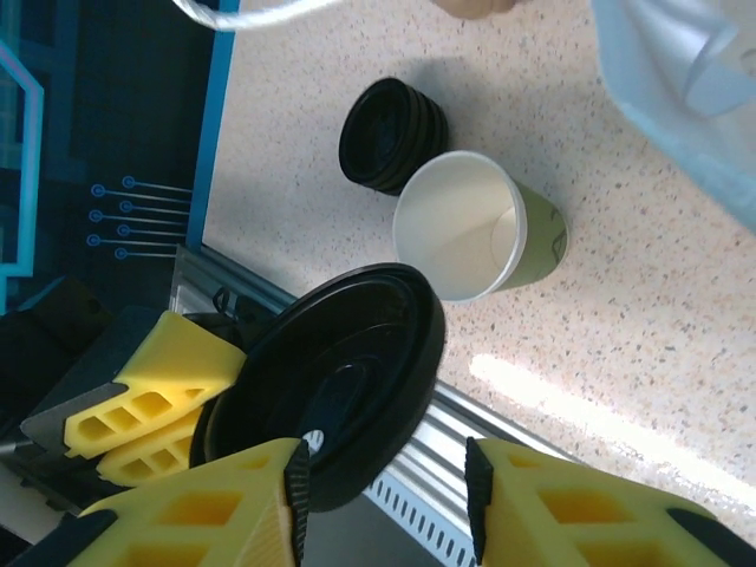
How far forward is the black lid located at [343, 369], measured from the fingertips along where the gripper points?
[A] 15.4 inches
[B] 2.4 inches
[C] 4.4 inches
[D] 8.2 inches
B
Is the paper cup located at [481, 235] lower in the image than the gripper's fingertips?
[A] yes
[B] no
B
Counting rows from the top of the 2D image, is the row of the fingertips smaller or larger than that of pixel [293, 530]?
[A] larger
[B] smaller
B
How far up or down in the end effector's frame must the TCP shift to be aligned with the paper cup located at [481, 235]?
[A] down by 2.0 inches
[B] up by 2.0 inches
A
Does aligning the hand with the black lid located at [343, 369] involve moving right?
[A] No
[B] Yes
A
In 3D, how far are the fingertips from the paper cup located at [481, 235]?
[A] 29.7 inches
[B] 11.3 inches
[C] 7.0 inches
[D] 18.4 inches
B
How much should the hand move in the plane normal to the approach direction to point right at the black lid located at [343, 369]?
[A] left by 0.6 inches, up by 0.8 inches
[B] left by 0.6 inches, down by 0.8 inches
B
